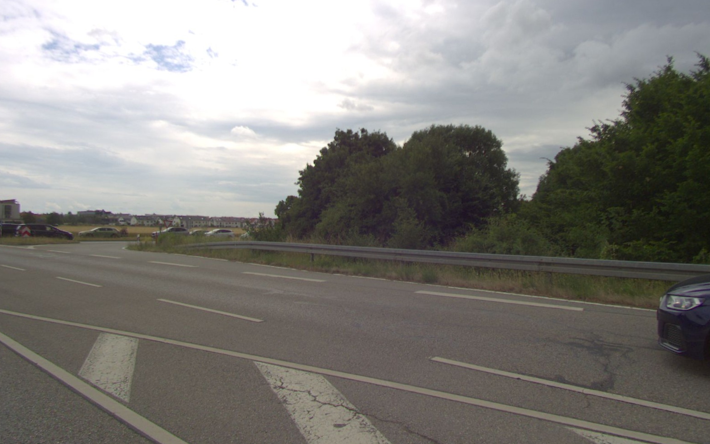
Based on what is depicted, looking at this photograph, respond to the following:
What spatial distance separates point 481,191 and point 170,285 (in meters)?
17.9

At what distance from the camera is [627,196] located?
15001mm

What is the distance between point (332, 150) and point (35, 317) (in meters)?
30.5

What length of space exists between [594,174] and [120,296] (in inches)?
592

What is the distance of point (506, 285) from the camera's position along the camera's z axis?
385 inches

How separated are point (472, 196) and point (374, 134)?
14.9 meters

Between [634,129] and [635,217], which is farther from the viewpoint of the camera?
[634,129]

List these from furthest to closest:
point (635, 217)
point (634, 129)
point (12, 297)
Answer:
point (634, 129) → point (635, 217) → point (12, 297)

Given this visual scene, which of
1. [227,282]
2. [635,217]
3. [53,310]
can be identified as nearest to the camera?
[53,310]

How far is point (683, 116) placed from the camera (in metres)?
13.2

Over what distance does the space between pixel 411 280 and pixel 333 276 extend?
240 cm

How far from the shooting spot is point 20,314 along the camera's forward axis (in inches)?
286

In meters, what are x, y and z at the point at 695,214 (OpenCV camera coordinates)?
(9.08, -0.21, 12.47)

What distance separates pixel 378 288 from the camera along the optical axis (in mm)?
10271

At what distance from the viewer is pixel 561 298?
28.4ft

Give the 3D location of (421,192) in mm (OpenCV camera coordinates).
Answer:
(2833, -1222, 19583)

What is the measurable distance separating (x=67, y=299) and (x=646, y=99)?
17.1 m

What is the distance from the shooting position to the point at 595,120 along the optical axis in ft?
50.3

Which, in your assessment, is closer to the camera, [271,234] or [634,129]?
[634,129]

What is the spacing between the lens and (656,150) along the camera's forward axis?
520 inches

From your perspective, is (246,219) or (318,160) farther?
(318,160)

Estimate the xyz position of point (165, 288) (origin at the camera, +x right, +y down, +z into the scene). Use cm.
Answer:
(-435, 149, 1022)

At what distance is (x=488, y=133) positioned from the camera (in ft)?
109
